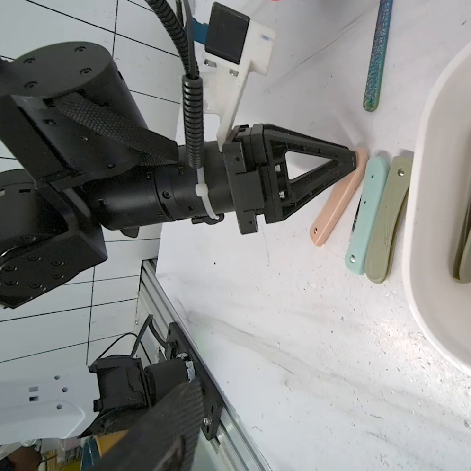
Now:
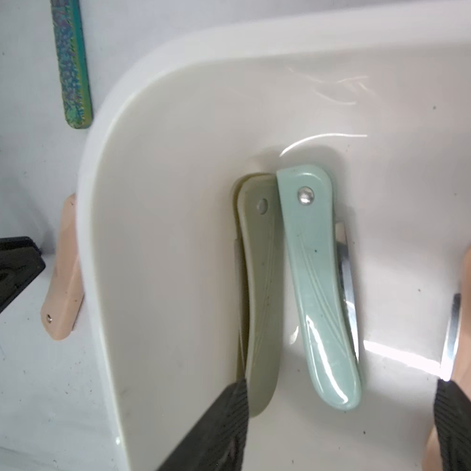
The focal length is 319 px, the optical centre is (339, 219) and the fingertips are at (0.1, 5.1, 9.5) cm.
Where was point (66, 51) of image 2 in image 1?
[374, 68]
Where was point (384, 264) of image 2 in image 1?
out of view
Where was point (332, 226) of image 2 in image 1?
out of view
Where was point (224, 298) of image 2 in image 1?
[459, 195]
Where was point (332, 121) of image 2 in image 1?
out of view
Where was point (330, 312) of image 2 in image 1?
out of view
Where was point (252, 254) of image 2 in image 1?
out of view
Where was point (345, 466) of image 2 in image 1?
out of view
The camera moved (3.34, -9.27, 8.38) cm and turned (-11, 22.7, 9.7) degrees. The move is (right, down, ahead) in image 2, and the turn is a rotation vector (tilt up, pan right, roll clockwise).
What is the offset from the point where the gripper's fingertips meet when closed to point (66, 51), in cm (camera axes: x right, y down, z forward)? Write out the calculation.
Match in image 1: (374, 68)
Lens distortion: small
Corrected for the turn = (374, 68) rotated by (11, -22.7, -9.7) degrees = (204, -21)
Shift in x = 204 - 66 = 138 px
Pixels from centre = 204 - 339 = -135 px
Depth = (focal length * move right - pixels from centre * move ahead) / shift = (319 * 3.34 - (-135) * 8.38) / 138 = (1065.46 - (-1131.3)) / 138 = 2196.76 / 138 = 15.9 cm
Right of the camera ~ -13.7 cm
Down from the camera ~ -7.9 cm
Offset = (right, down, depth) - fingertips = (-13.7, -7.9, 15.9) - (0.1, 5.1, 9.5) = (-13.8, -13.0, 6.4) cm
Between the fingers? no
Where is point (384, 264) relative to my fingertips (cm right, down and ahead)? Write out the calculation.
Match in image 1: out of view, so can't triangulate
Estimated depth ~ 12.7 cm
Right of the camera = (x - centre x) * depth / focal length = (384 - 339) * 12.7 / 319 = 1.8 cm
Down from the camera = (y - centre y) * depth / focal length = (264 - 219) * 12.7 / 319 = 1.8 cm
Offset = (right, down, depth) - fingertips = (1.8, 1.8, 12.7) - (0.1, 5.1, 9.5) = (1.7, -3.3, 3.2) cm
Between the fingers? no
